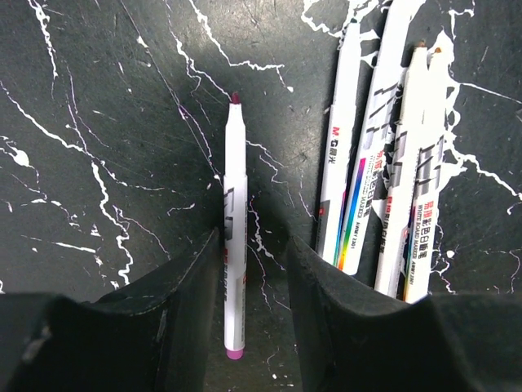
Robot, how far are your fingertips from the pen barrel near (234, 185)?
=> 2.9 cm.
